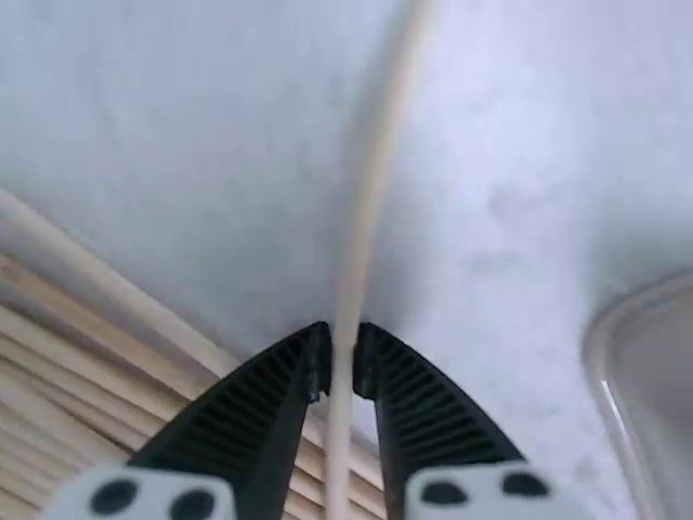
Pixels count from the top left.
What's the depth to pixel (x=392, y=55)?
110 millimeters
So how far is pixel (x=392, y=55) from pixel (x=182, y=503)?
96 millimeters
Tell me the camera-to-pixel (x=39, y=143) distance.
113 millimeters
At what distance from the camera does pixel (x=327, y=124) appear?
114 millimeters
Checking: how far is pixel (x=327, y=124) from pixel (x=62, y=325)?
82 millimeters
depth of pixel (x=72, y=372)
125 millimeters
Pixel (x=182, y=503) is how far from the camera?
72 millimeters
